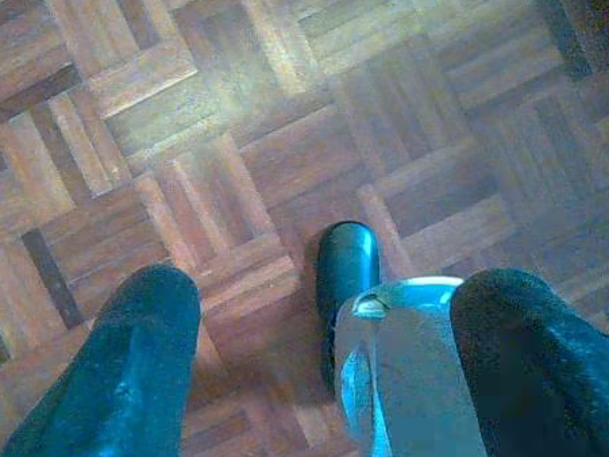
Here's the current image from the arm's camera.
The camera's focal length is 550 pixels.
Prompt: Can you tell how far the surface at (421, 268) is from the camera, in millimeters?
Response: 650

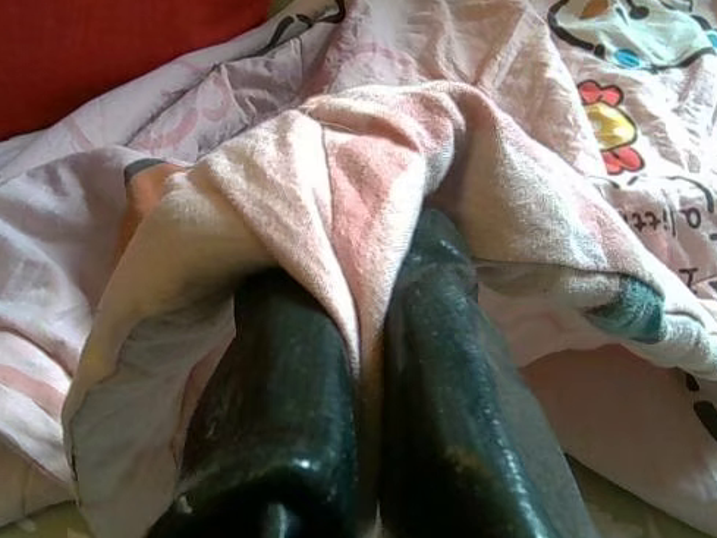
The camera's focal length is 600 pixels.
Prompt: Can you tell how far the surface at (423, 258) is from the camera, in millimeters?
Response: 79

